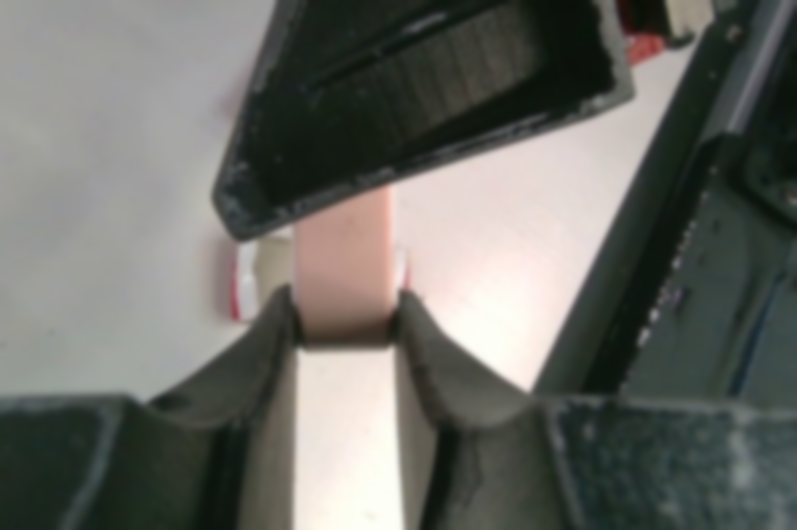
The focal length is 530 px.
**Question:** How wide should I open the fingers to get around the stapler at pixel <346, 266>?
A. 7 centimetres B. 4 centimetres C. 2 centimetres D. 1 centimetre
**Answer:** C

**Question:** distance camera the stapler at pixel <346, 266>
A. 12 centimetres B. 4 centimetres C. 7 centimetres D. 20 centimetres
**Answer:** A

